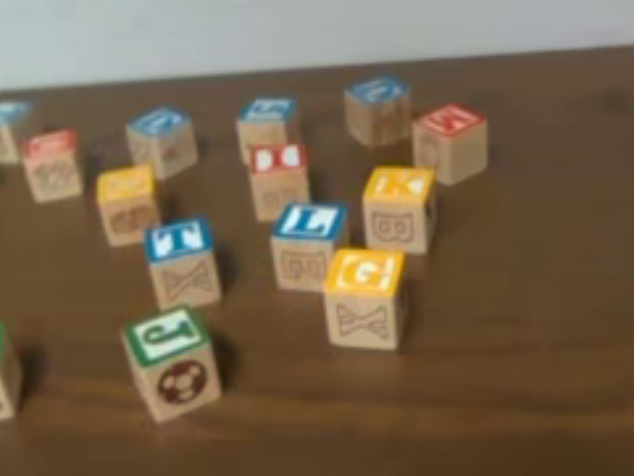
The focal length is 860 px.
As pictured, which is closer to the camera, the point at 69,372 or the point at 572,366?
the point at 572,366

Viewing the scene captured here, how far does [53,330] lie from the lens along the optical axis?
1.305ft

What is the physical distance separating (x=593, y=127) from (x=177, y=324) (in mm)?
282

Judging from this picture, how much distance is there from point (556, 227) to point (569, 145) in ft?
0.27

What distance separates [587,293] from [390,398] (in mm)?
105

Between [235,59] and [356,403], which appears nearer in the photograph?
[356,403]

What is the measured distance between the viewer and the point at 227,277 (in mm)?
417

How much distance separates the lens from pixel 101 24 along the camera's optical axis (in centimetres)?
61.5

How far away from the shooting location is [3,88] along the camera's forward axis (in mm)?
652

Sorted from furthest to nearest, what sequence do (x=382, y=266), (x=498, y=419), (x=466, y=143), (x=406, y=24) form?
(x=406, y=24)
(x=466, y=143)
(x=382, y=266)
(x=498, y=419)

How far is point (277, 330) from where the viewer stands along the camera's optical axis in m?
0.38

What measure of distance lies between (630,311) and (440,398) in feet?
0.31

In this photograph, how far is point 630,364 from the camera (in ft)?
1.13

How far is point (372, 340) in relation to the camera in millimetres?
365

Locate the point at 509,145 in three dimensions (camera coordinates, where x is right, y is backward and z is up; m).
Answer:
(0.108, -0.492, 0.053)

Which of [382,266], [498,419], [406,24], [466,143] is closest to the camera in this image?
[498,419]

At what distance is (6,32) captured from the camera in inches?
24.61

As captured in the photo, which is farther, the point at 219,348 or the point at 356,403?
the point at 219,348

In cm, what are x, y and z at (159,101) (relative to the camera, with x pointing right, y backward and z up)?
(-11.3, -59.8, 9.8)

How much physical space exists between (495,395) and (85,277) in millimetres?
211

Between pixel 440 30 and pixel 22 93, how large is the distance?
31.7cm

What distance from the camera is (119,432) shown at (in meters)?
0.34

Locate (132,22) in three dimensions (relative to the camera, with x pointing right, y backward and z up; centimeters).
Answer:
(-13.6, -61.2, 15.9)
